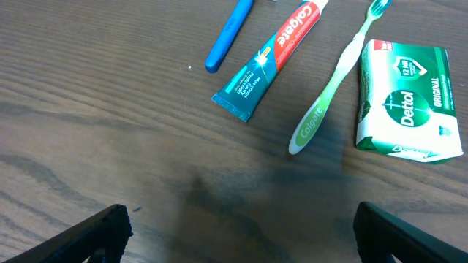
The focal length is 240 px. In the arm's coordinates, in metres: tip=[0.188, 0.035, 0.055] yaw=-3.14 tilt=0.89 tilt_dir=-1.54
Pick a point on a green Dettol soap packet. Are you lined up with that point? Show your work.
Green Dettol soap packet: at (406, 117)
Going straight down, the gripper lands at: (237, 225)
Offset right in the image ≈ 0.109 m
Offset up in the image ≈ 0.064 m
Image right, in the arm's axes = (cos(yaw), sin(yaw)) = (cos(-3.14), sin(-3.14)) = (-1.000, -0.002)
Image up, in the arm's axes = (-sin(yaw), cos(yaw)) = (0.002, -1.000)
Move = offset right × image right + offset up × image up = 0.109 × (-1.000, -0.002) + 0.064 × (0.002, -1.000) = (-0.109, -0.064) m
Goal = tip + move = (0.188, 0.035) + (-0.109, -0.064) = (0.079, -0.029) m
Length of the move = √((-0.109)² + (-0.064)²) = 0.126 m
Lined up (within 0.02 m)? 0.126 ≥ 0.02, so no
